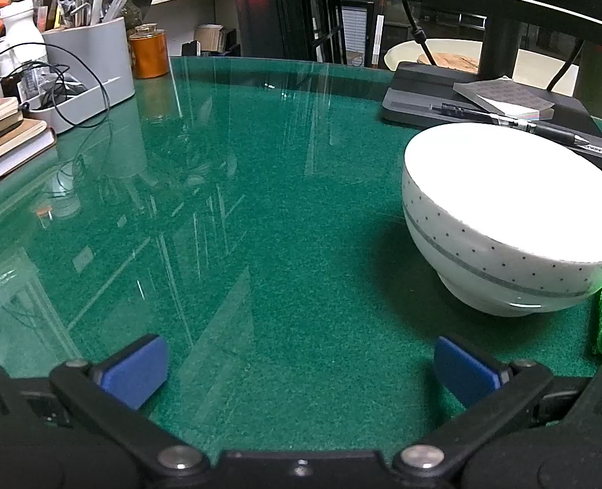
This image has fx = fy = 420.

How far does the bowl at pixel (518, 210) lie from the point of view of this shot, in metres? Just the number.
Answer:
0.133
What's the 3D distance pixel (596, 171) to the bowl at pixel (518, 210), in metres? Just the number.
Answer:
0.073
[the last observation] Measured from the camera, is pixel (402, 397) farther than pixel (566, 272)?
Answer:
yes
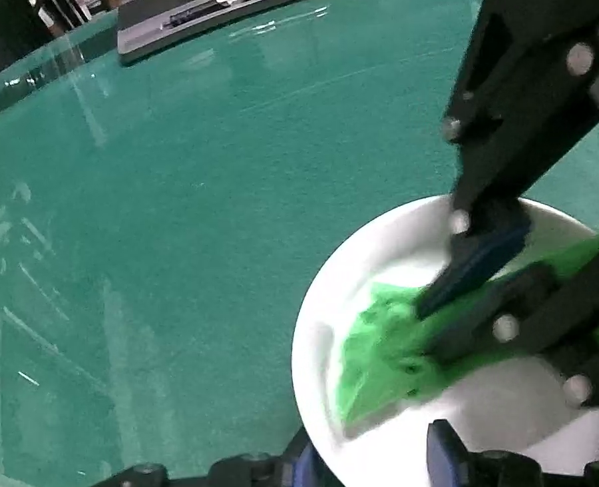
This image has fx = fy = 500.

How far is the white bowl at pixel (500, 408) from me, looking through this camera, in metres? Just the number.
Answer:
0.146
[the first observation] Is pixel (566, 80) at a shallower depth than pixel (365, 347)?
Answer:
no
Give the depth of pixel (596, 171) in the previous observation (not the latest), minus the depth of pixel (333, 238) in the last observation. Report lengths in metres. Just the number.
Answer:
-0.071
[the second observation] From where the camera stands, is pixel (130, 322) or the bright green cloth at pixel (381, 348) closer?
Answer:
bright green cloth at pixel (381, 348)
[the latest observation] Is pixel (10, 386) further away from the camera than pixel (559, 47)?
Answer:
yes
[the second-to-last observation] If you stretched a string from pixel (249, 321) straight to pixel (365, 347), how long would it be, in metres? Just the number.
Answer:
0.049
